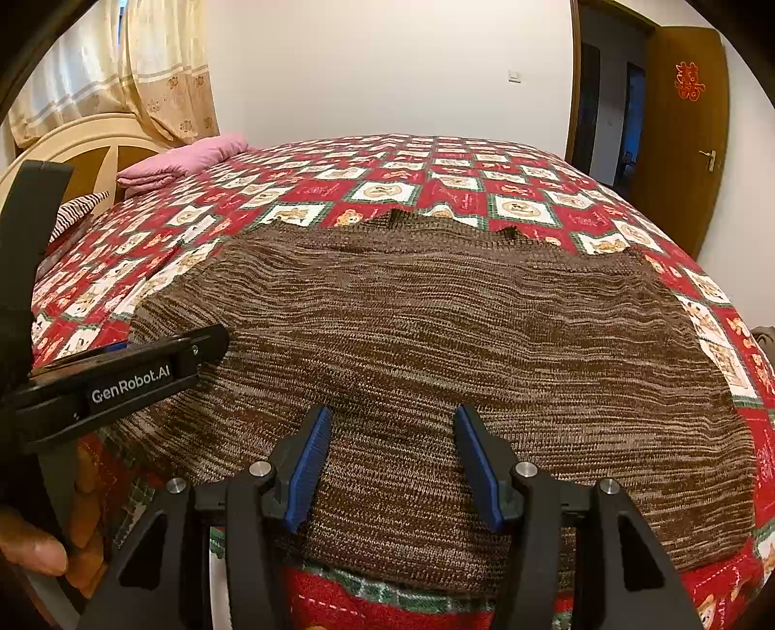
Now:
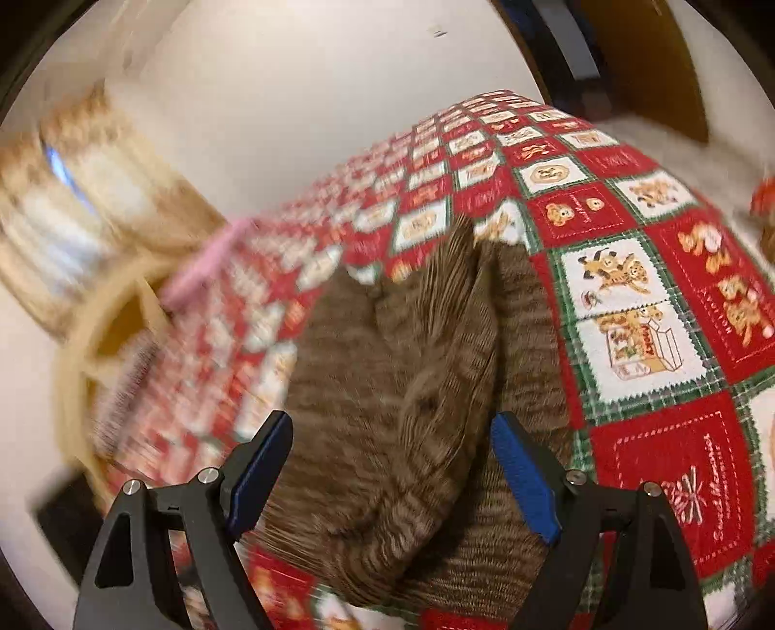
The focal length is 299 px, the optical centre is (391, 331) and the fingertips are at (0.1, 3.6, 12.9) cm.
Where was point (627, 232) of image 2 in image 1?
[700, 301]
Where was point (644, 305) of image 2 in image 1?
[725, 346]
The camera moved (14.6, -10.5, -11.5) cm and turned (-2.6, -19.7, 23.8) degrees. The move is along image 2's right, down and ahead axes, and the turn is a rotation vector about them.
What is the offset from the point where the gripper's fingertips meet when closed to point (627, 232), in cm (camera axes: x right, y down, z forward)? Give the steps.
Match in image 1: (700, 301)
Lens distortion: too large to triangulate
Depth ≈ 18.0 cm
Right of the camera ≈ 19.7 cm
Down from the camera ≈ -8.3 cm
Offset = (right, down, depth) - fingertips = (19.7, -8.3, 18.0) - (0.1, 3.6, 12.9) = (19.6, -11.9, 5.1) cm
Between the fingers? no
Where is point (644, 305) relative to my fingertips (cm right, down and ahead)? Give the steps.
Match in image 1: (725, 346)
Lens distortion: too large to triangulate
Depth ≈ 14.3 cm
Right of the camera ≈ 16.7 cm
Down from the camera ≈ -1.8 cm
Offset = (right, down, depth) - fingertips = (16.7, -1.8, 14.3) - (0.1, 3.6, 12.9) = (16.6, -5.4, 1.4) cm
Between the fingers? no
